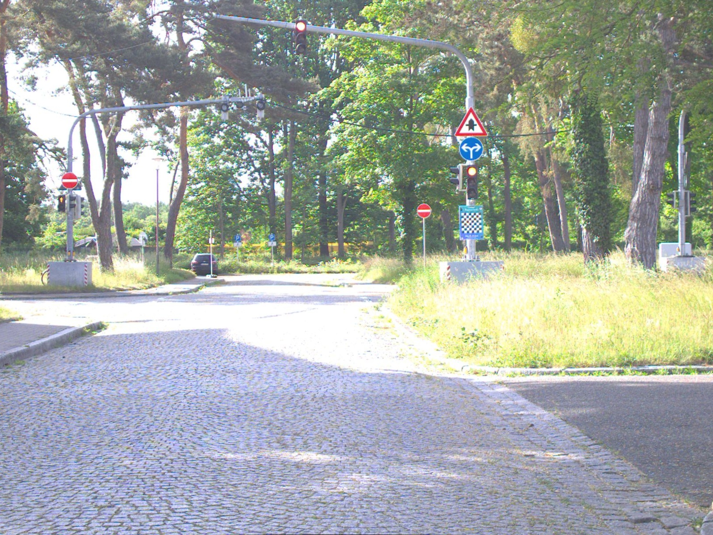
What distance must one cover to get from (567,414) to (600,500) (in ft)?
15.1

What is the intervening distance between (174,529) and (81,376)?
10.6m

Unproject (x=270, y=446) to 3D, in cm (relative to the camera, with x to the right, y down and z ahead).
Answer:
(-65, 134, 1154)

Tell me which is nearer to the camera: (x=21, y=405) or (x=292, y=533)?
(x=292, y=533)

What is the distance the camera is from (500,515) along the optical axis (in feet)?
29.0

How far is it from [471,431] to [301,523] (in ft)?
14.9

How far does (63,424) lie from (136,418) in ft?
2.46

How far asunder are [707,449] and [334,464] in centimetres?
292

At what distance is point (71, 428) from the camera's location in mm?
12780

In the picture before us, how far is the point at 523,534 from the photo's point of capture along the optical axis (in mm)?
8284

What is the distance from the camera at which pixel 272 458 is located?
1090cm

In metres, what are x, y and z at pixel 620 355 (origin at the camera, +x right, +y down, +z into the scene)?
(3.25, 1.07, 18.90)

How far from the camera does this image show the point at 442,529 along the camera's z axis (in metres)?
8.40

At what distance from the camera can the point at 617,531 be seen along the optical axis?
8.66 meters

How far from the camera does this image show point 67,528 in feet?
27.2

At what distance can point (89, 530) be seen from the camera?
8.13m

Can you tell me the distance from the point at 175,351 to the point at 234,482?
12.7m

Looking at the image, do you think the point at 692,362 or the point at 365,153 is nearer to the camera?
the point at 692,362

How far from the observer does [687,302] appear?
2137 cm

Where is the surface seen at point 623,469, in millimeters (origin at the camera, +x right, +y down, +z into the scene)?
(1908, 1434, 10977)

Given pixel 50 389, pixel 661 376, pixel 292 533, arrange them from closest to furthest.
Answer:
pixel 292 533 → pixel 50 389 → pixel 661 376

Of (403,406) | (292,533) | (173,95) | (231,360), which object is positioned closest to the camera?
(292,533)

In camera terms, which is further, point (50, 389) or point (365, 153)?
point (365, 153)
